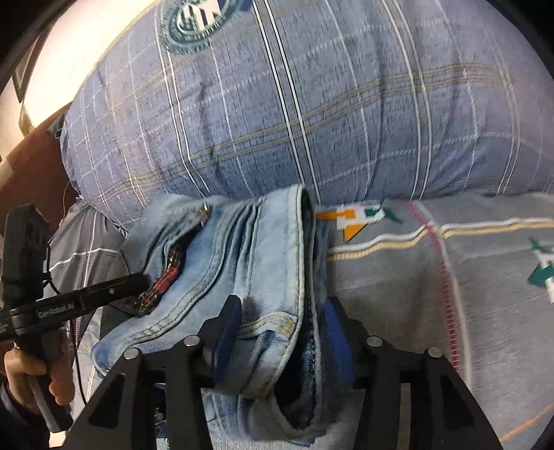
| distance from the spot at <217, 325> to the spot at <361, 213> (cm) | 20.9 |
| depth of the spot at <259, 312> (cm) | 11.9 |
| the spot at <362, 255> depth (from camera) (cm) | 19.1 |
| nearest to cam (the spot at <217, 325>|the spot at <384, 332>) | spot at <217, 325> |
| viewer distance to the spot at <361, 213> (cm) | 24.0 |
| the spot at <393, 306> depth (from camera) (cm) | 14.1 |
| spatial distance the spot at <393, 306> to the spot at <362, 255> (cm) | 6.2 |
